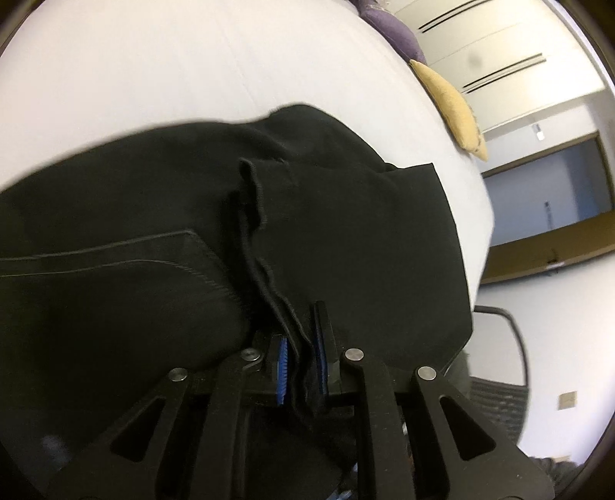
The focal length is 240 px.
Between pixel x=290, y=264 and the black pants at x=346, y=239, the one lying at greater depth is the black pants at x=346, y=239.
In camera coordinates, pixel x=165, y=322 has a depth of 9.6cm.
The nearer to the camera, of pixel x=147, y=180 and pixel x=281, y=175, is pixel x=147, y=180.
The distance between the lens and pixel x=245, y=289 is 12.0cm.
